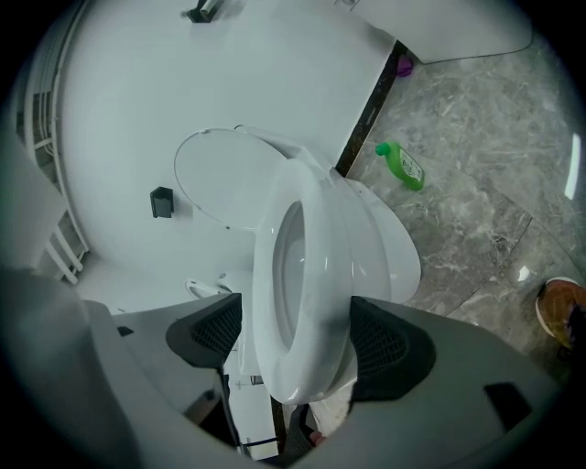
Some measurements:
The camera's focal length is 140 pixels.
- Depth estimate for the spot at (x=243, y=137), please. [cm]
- Close to 34.6 centimetres.
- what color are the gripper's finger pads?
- black
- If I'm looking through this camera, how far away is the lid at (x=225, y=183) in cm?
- Estimated at 43.1 centimetres.
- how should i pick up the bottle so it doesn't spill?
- grip it around the body, keep it upright
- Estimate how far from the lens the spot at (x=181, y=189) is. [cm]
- About 45.4 centimetres.
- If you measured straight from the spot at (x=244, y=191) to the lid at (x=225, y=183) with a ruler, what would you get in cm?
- Roughly 7.2 centimetres.
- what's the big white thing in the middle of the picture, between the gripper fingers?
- it's a toilet with its lid open.
